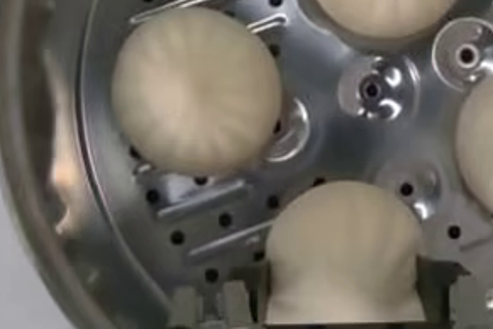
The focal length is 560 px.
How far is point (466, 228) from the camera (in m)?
0.277
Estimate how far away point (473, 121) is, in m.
0.252
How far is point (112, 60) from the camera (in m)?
0.265
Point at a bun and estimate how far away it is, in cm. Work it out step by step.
Location: (344, 251)
Endpoints: (267, 253), (419, 250)
Apparent size = √((419 - 267)² + (253 - 250)²) = 152 px
Actual size ≈ 6.4 cm
Depth = focal length · actual size / apparent size = 560 · 6.4 / 152 = 23.6 cm
